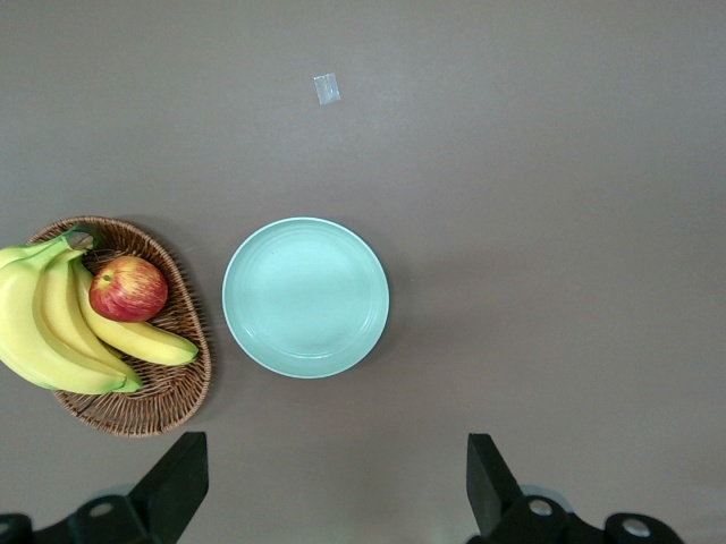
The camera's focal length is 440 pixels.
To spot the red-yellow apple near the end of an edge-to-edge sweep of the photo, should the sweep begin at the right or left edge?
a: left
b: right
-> b
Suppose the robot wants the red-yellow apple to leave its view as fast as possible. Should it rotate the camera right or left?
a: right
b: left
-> a
